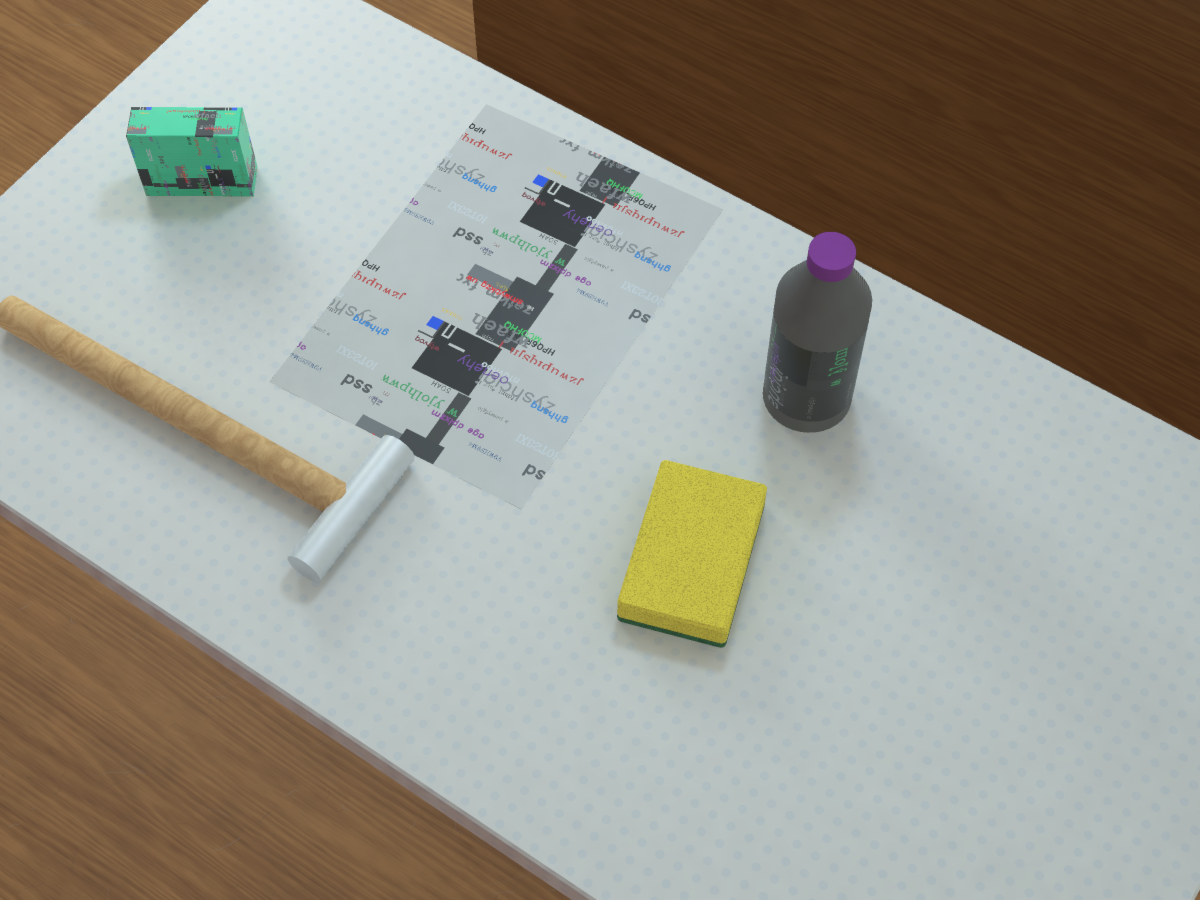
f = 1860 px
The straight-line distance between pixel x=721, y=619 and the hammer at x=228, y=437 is 36 cm.
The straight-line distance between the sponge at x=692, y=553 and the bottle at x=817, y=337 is 16 cm.
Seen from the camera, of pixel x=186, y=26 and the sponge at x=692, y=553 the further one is pixel x=186, y=26.
